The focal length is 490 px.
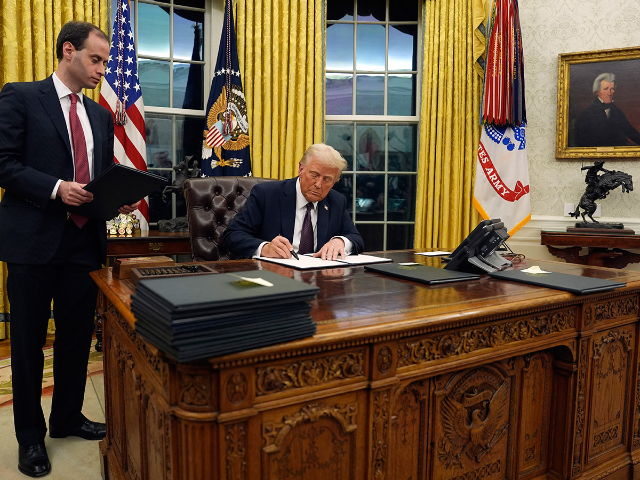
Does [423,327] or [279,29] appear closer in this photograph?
[423,327]

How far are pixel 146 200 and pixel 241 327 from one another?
349 cm

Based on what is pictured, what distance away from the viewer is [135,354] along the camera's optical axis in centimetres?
138

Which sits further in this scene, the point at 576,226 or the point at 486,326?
the point at 576,226

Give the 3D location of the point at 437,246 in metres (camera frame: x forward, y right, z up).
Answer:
(4.84, 1.15, -0.07)

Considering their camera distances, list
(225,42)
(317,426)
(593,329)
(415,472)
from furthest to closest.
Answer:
(225,42), (593,329), (415,472), (317,426)

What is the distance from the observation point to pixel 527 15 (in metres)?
4.75

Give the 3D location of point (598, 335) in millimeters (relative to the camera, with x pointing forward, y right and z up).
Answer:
(1776, 999, -344)

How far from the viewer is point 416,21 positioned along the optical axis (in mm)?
4945

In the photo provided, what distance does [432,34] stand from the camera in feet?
15.3

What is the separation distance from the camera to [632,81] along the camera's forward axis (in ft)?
14.7

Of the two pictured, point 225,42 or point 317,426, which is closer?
point 317,426

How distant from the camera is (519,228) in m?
4.70

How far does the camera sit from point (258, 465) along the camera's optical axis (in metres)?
1.13

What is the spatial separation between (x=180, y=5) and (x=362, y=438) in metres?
4.36

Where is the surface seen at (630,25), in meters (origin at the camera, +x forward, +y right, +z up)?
(4.48, 2.82, 1.94)

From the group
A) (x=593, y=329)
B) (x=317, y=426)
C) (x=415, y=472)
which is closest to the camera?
(x=317, y=426)

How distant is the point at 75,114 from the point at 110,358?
102cm

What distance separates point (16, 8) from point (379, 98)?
316 centimetres

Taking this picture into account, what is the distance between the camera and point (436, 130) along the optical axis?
4.78 meters

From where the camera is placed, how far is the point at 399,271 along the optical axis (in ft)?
6.19

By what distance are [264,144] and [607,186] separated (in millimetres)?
3032

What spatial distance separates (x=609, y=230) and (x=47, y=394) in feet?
14.2
